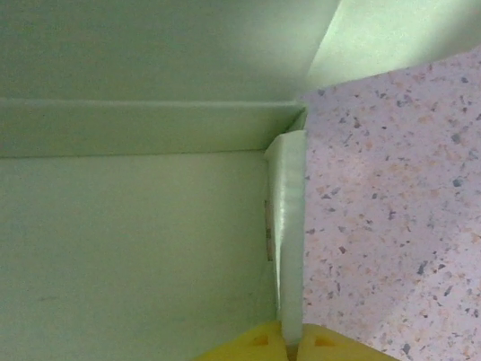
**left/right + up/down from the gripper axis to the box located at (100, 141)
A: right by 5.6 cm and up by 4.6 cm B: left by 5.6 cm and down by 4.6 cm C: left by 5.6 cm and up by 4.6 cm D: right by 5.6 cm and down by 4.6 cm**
C: left by 5.6 cm and up by 4.6 cm

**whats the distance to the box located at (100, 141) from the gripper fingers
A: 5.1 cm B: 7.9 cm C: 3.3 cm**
B: 7.9 cm

